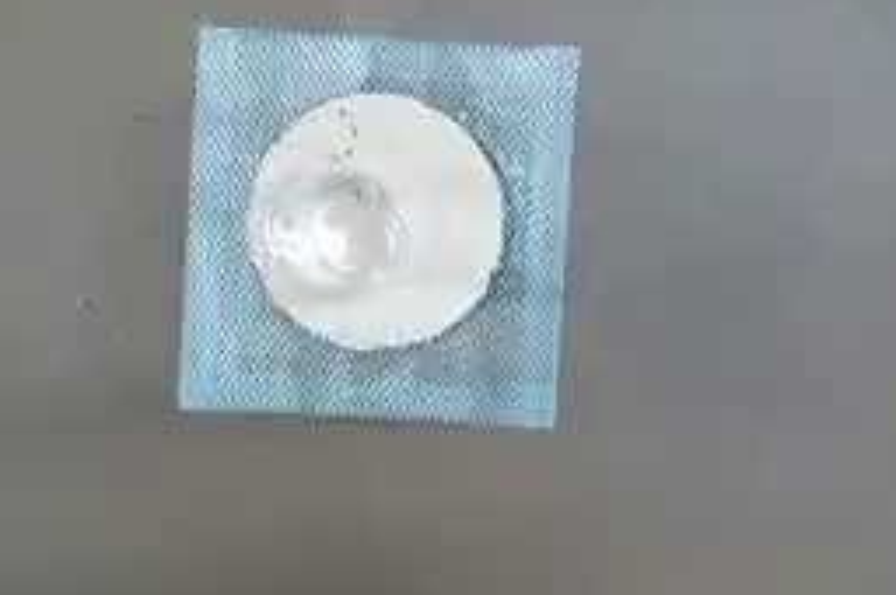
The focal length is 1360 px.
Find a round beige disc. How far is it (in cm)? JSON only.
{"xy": [376, 204], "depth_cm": 43.7}
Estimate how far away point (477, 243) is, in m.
0.44
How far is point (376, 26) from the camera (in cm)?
56.1
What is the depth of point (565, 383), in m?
0.57
